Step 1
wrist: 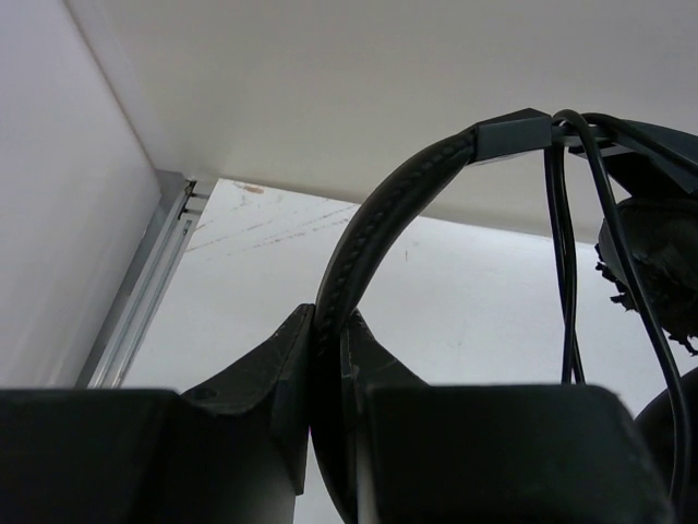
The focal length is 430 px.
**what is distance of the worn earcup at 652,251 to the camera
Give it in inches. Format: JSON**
{"estimate_in": 5.4}

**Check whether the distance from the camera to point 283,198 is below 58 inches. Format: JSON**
{"estimate": true}

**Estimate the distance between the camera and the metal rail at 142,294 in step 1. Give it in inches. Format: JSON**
{"estimate_in": 22.4}

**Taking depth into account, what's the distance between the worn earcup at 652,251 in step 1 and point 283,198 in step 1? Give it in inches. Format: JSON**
{"estimate_in": 20.6}

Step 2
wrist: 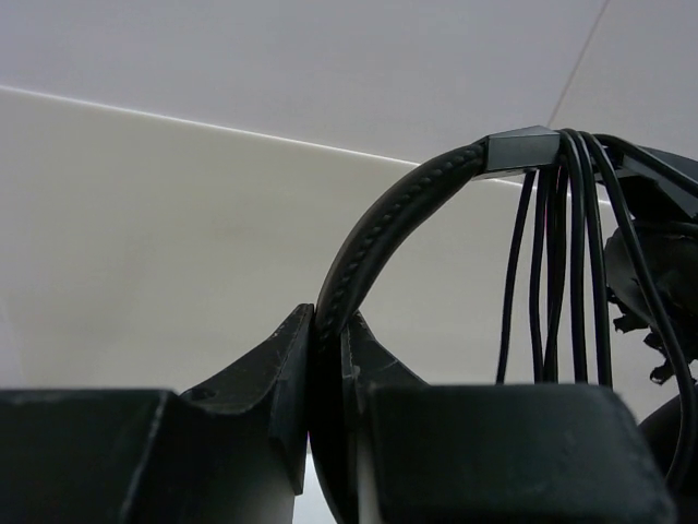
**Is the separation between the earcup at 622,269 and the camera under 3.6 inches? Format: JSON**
{"estimate": false}

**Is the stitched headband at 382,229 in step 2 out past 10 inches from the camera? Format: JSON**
{"estimate": false}

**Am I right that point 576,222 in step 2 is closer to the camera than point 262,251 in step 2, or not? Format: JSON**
{"estimate": true}

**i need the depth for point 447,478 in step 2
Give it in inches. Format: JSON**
{"estimate_in": 1.3}

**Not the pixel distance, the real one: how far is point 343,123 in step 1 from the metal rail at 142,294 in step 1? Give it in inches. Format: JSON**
{"estimate_in": 13.6}

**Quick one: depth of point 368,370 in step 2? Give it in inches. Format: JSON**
{"estimate_in": 3.6}

